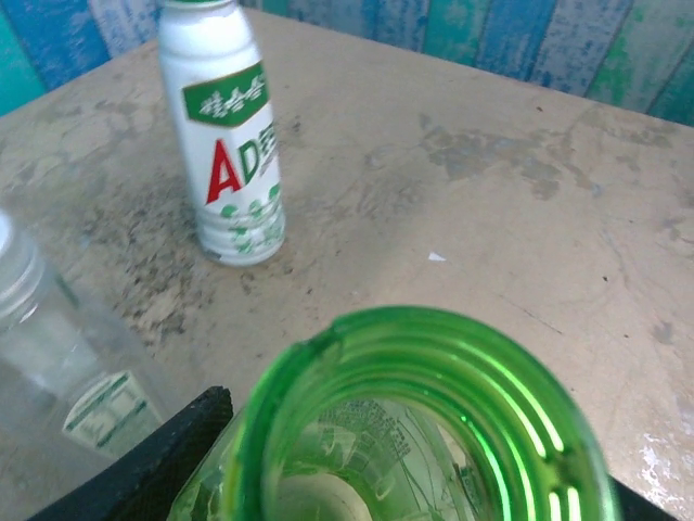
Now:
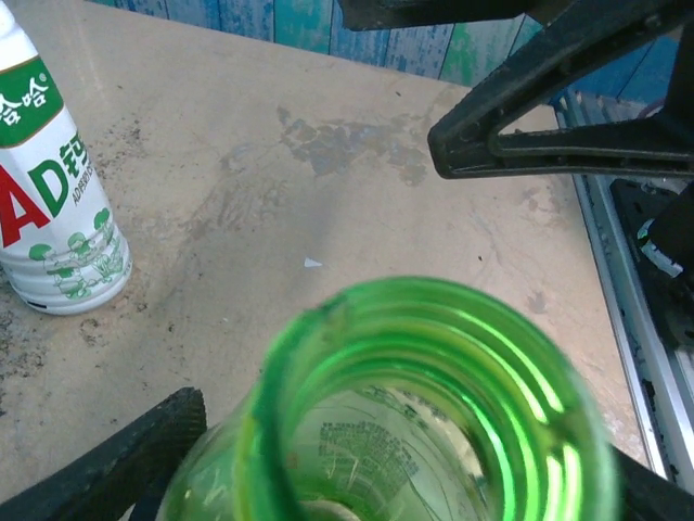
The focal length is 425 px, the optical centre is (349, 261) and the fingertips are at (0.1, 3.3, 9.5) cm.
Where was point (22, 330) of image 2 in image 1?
[200, 272]
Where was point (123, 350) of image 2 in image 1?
[270, 302]
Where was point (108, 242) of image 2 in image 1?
[274, 212]
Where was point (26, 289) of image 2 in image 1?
[211, 240]
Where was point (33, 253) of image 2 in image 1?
[224, 211]
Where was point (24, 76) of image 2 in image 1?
[251, 75]
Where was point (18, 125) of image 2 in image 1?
[241, 111]
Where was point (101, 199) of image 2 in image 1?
[277, 175]
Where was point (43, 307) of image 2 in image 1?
[218, 257]
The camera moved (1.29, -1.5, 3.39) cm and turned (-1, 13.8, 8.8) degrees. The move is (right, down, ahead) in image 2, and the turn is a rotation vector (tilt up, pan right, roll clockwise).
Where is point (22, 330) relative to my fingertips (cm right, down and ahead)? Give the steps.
Match in image 1: (200, 272)
Lens distortion: too large to triangulate
Depth by eye ≈ 25.4 cm
Right of the camera ≈ -19.8 cm
Down from the camera ≈ 4.2 cm
From the fingertips = (right, down, depth) − fingertips = (-19.8, 4.2, 25.4) − (0.1, 3.3, 9.5) = (-19.9, 0.9, 15.9) cm
Is that point where the fingertips would close? no
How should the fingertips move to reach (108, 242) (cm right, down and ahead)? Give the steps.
Match in image 1: (274, 212)
Lens distortion: small
Without the rotation = (274, 212) rotated by (1, -13.8, -8.8) degrees = (154, 222)
Disparity in x = 154 − 108 = 46 px
Pixels from centre = 154 − 349 = -195 px
Depth = (focal length × move right − pixels from centre × move ahead) ÷ disparity = (425 × 1.29 − (-195) × 3.39) ÷ 46 = (548.25 − (-661.05)) ÷ 46 = 1209.3 ÷ 46 = 26.3 cm
Right of the camera = (x − centre x) × depth ÷ focal length = (108 − 349) × 26.3 ÷ 425 = -14.9 cm
Down from the camera = (y − centre y) × depth ÷ focal length = (242 − 261) × 26.3 ÷ 425 = -1.2 cm
From the fingertips = (right, down, depth) − fingertips = (-14.9, -1.2, 26.3) − (0.1, 3.3, 9.5) = (-15.0, -4.5, 16.8) cm
Is that point where the fingertips would close? no
